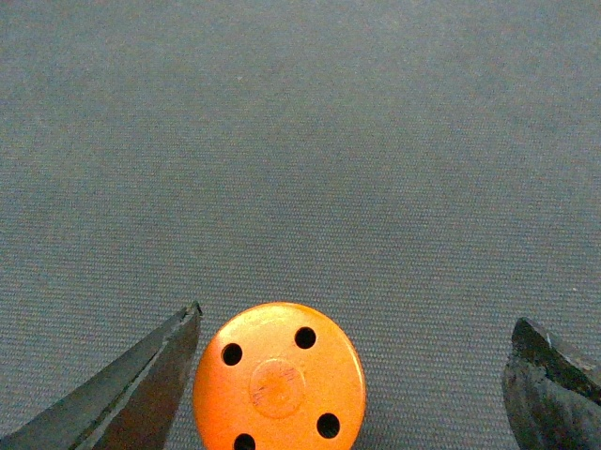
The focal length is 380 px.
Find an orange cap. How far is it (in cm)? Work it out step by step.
Location: (280, 380)
Edge pixels: (195, 376), (363, 376)
Size in pixels = 363 − 195 = 168 px
Real size ≈ 4.2 cm
Depth = focal length × real size ÷ size in pixels = 380 × 4.2 ÷ 168 = 9.5 cm
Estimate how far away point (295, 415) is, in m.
0.089
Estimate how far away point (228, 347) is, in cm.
9.9
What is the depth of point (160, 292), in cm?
19.1
